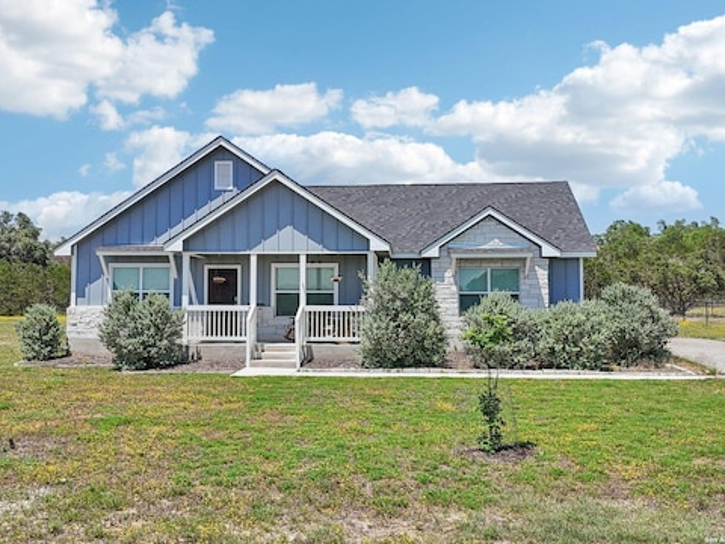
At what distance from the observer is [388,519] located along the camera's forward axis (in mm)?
5487

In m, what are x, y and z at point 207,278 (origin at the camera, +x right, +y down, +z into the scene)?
(-4.62, 0.20, 18.62)

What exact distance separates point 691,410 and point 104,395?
9.88 metres

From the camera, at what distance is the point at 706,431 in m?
8.67

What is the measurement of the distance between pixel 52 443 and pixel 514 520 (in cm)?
574

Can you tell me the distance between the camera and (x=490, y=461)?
7116 mm

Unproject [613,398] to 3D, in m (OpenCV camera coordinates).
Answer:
(4.32, 2.17, 11.13)

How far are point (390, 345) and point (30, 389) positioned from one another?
7.62 metres

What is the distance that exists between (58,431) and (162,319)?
7030mm

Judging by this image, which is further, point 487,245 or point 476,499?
point 487,245

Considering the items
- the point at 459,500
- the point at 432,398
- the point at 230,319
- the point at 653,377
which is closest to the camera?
the point at 459,500

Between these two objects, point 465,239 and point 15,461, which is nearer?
point 15,461

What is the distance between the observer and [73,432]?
8.33m

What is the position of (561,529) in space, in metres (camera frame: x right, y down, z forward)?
(1.61, 2.10, 5.24)

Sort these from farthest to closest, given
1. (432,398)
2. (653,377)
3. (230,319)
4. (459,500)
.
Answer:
(230,319) > (653,377) > (432,398) > (459,500)

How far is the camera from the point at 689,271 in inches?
1512

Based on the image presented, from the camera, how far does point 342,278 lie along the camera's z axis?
18.1 m

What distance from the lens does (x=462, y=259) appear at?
17.7 meters

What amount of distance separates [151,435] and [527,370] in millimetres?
9145

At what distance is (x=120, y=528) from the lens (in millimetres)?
5143

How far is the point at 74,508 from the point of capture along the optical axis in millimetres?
5540

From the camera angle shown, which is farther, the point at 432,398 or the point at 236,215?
the point at 236,215

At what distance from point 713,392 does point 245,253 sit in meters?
10.9
